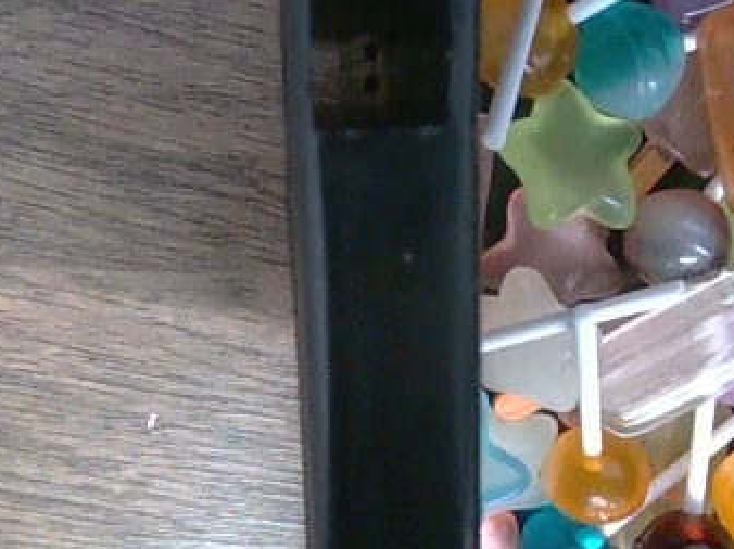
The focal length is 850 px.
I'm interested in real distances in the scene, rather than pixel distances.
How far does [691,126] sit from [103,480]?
9.8cm

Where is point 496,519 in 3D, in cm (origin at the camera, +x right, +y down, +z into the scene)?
(1.9, 3.6, 12.4)

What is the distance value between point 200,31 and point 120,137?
0.061ft

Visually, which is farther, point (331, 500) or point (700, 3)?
point (700, 3)

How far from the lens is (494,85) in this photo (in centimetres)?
10.9

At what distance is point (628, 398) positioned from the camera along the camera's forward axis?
0.376 ft

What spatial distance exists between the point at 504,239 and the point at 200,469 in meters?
0.058

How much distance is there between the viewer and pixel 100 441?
12.7 centimetres

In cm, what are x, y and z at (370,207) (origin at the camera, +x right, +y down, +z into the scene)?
(0.0, -0.4, 5.3)

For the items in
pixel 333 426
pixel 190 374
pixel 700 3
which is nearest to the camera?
pixel 333 426

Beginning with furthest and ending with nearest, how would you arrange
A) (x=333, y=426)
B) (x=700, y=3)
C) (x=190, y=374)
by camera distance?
(x=190, y=374) > (x=700, y=3) > (x=333, y=426)

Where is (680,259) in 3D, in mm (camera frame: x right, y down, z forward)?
(41, -2, 111)

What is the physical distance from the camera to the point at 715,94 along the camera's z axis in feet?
0.356

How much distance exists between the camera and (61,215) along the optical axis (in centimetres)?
12.0

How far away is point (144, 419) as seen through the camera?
127 mm

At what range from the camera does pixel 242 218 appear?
123 millimetres

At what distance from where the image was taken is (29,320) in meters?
0.123

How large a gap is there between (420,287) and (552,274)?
6.5cm

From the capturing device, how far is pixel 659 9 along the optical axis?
4.24 inches

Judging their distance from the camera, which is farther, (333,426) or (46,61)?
(46,61)

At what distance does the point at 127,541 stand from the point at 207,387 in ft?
0.094

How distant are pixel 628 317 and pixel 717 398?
0.67 inches
